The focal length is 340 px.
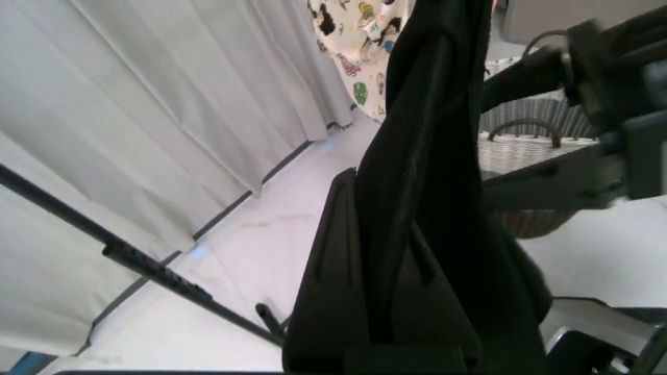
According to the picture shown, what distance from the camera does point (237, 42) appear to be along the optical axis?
129.3 cm

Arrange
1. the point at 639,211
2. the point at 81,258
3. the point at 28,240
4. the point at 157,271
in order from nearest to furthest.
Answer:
the point at 157,271
the point at 639,211
the point at 28,240
the point at 81,258

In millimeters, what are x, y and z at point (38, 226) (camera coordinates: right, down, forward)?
(-1029, 132, 1173)

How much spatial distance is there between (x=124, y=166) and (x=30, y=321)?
0.657 metres

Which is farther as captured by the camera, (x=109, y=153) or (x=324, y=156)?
(x=324, y=156)

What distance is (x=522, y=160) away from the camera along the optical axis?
81.3cm

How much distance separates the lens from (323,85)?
152.8 cm

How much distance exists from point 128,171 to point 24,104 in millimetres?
381

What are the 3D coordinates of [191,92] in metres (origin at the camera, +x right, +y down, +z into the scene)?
(-0.533, -0.366, 1.279)

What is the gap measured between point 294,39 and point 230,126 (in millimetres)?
448

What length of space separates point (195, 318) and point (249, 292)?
238 millimetres

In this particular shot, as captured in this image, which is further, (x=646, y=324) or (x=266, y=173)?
(x=266, y=173)

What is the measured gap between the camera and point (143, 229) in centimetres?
137.2

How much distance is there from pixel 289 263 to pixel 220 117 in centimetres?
66.3

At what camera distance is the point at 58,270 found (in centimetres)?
128.9

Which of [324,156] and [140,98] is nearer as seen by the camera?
[140,98]

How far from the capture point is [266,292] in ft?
4.290

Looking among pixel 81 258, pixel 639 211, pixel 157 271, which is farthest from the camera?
pixel 81 258

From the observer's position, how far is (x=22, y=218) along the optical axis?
1127 mm

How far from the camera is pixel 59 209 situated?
0.507 m

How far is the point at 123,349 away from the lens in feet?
4.403

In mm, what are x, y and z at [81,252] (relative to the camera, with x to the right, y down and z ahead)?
(-987, 252, 1323)

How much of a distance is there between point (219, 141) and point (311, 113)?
435 mm
